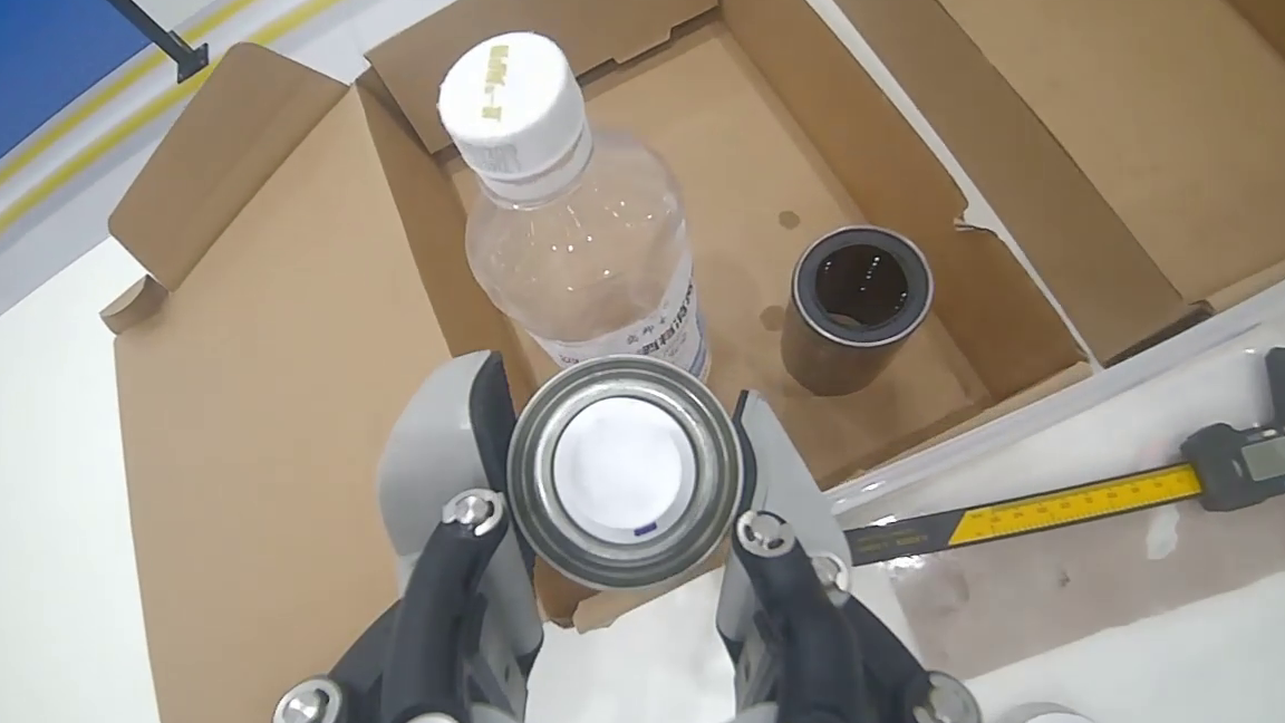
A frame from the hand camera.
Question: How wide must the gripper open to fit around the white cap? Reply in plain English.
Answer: About 28 millimeters.

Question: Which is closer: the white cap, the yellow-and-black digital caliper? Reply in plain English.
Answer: The white cap is the nearer one.

